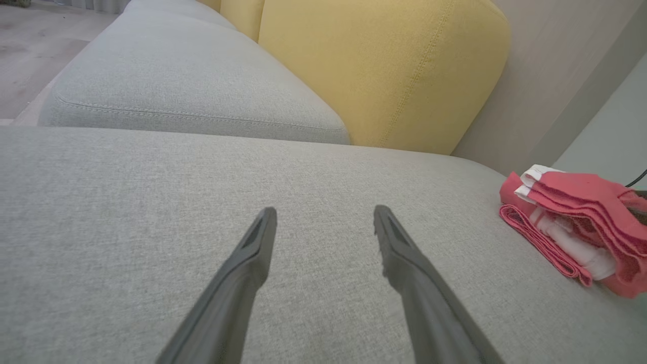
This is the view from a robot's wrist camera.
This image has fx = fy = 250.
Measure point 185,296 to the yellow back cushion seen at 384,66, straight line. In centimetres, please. Estimated: 57.8 centimetres.
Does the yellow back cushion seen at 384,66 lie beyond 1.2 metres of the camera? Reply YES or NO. NO
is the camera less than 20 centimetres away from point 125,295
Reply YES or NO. YES
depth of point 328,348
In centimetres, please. Its depth is about 12.6 centimetres.
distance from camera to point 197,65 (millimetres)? Roughly 499 millimetres from the viewpoint.
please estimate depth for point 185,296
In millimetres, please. Somewhere near 125 millimetres.
